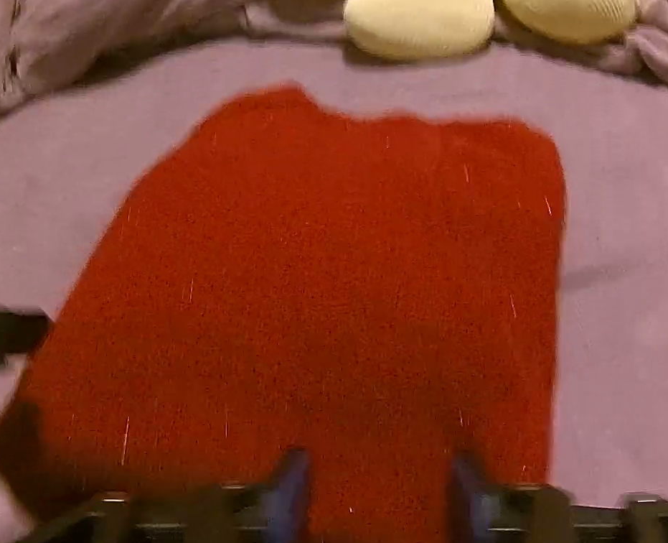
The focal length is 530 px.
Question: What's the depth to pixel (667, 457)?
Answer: Depth: 18.9cm.

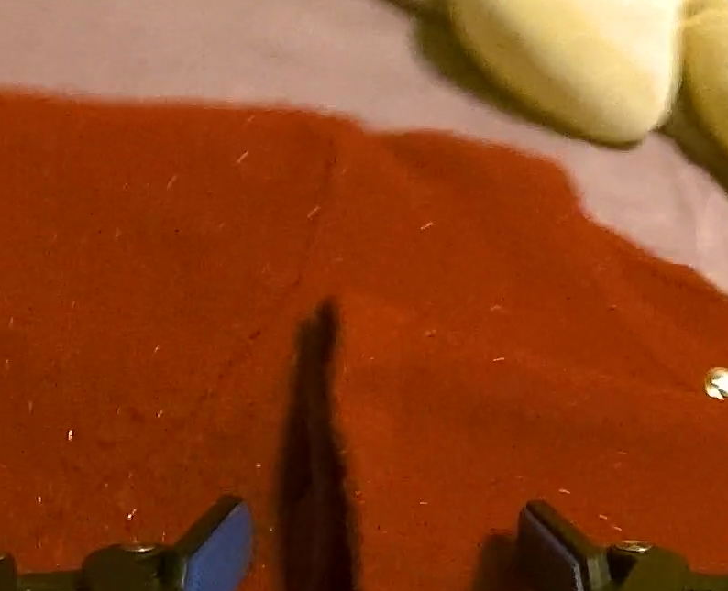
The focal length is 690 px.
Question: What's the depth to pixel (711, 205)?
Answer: Depth: 39.0cm.

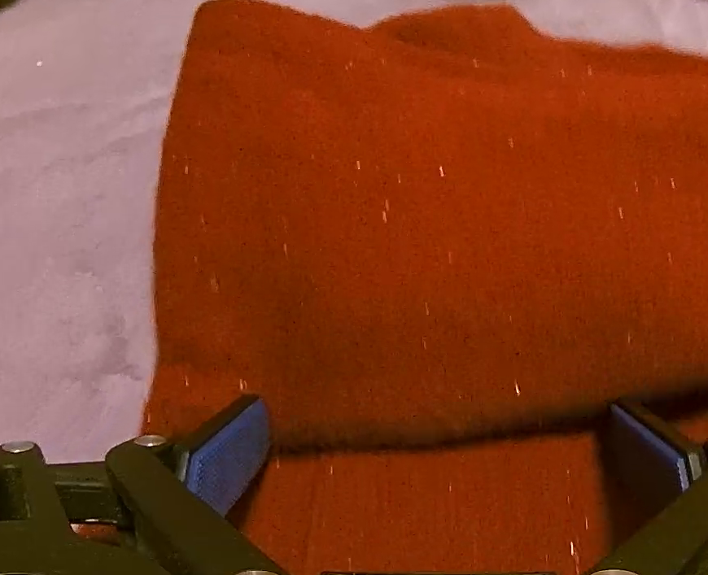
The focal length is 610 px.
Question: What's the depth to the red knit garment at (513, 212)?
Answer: Depth: 17.7cm.

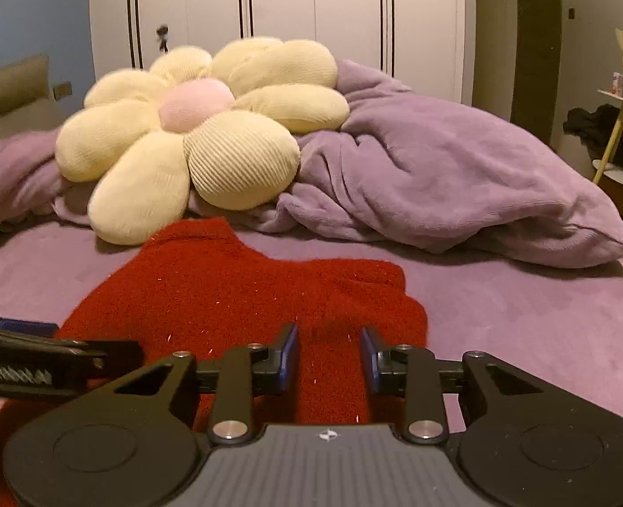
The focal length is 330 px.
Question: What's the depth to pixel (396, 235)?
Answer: Depth: 34.1cm.

